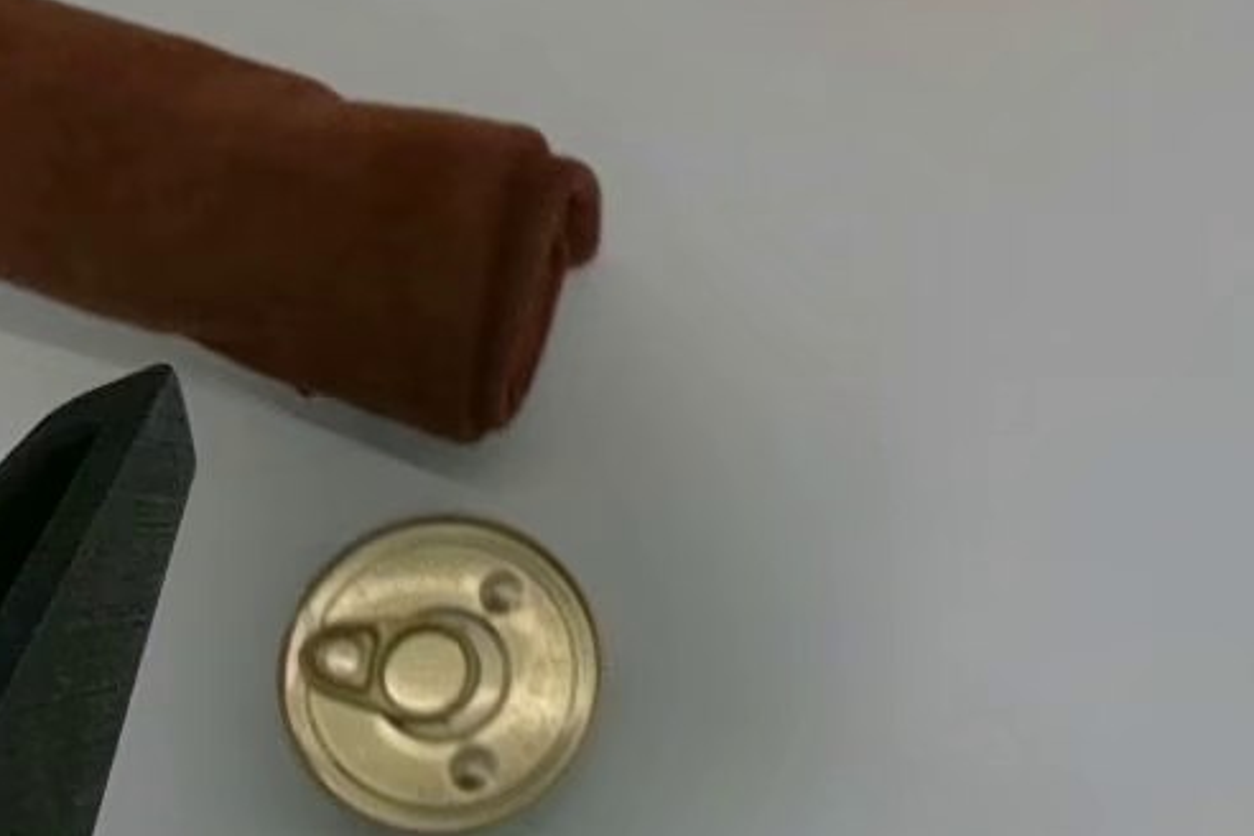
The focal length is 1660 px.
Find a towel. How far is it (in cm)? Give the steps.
Location: (307, 228)
Opposite edges: (175, 332), (263, 63)
Size in the image = sqrt((263 - 175)**2 + (332 - 63)**2) = 283 px
Real size ~ 6.1 cm
Depth = focal length * real size / size in the image = 1660 * 6.1 / 283 = 35.8 cm
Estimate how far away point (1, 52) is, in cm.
35.1
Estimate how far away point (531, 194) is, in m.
0.342
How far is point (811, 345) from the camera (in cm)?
39.4
